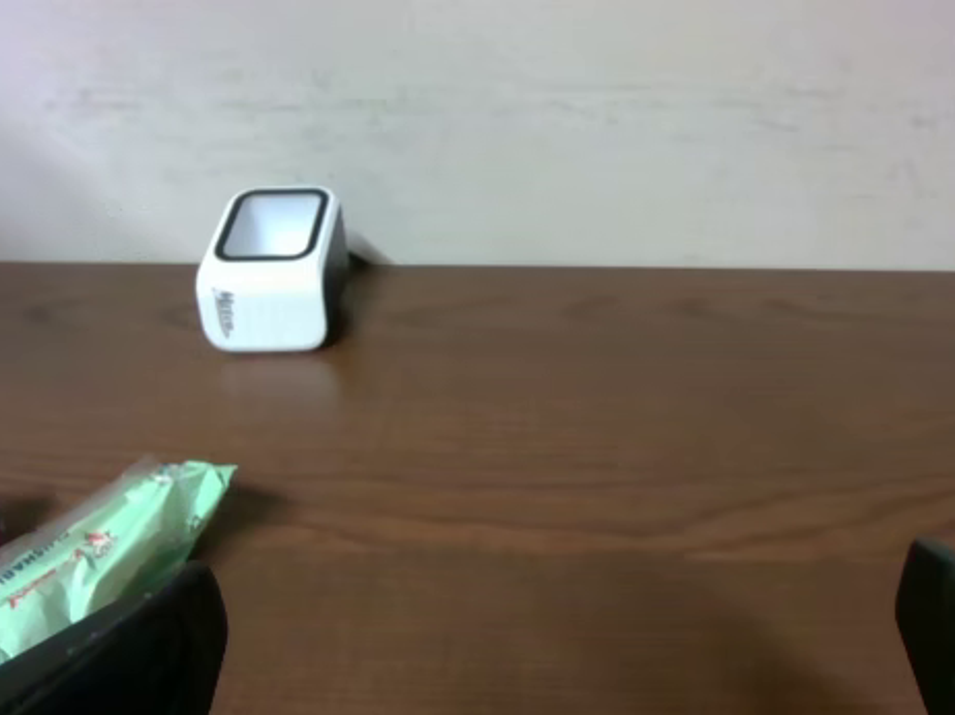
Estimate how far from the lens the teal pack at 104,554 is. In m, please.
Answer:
0.268
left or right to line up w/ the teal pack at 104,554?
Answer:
left
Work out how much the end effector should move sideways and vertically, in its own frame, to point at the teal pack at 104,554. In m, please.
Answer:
left 0.179 and down 0.108
